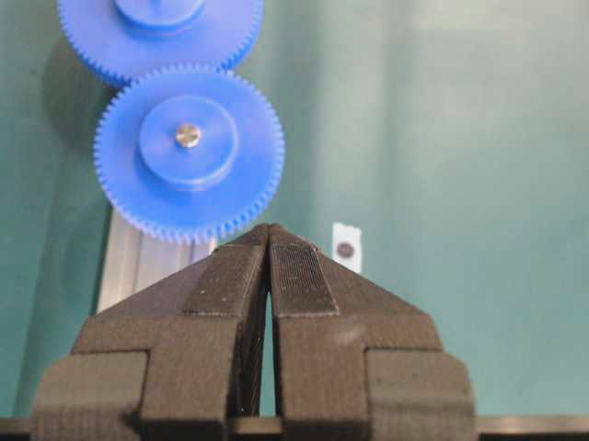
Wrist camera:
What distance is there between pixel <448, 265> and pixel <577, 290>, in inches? 3.1
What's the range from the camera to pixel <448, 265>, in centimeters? 34.8
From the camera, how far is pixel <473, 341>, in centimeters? 33.8
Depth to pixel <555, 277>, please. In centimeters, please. 35.0
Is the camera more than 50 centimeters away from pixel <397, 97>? no
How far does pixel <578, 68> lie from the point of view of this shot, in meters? 0.387
